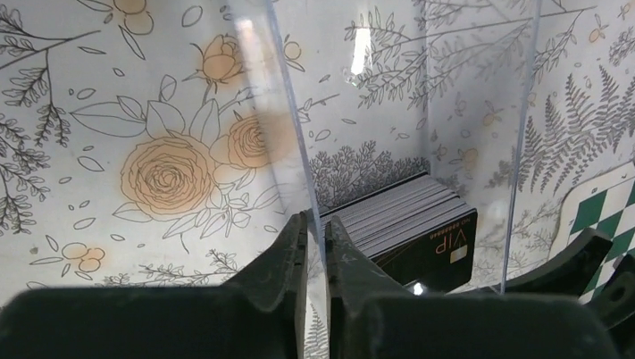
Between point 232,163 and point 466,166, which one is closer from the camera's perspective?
point 232,163

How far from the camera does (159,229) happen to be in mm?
178

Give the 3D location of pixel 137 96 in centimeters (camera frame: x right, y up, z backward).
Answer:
(-7.0, 3.2, -14.9)

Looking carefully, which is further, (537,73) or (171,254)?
(537,73)

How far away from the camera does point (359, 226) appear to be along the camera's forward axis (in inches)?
7.74

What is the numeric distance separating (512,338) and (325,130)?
164 mm

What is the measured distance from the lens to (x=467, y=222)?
196mm

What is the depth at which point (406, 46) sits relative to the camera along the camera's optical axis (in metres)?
0.187

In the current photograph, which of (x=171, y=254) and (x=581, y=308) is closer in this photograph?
(x=581, y=308)

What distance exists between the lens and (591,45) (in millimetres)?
241

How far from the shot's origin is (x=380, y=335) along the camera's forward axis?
0.104 ft

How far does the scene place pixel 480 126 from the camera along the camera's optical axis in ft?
0.763

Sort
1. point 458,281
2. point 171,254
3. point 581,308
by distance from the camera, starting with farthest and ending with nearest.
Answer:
point 458,281 → point 171,254 → point 581,308

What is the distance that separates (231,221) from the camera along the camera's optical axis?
19.2 cm

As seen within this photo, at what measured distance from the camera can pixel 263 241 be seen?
0.206 meters

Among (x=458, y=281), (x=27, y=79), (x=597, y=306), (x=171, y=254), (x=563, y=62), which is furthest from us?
(x=563, y=62)

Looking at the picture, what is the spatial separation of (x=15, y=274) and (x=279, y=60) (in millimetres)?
142

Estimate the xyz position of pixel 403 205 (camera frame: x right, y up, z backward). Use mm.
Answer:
(46, -14, -205)

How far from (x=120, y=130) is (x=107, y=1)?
47mm

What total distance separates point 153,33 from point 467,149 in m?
0.185

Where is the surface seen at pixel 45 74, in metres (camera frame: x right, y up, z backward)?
(-0.095, 0.037, -0.134)

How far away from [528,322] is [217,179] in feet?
0.527

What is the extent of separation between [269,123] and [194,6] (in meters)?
0.055
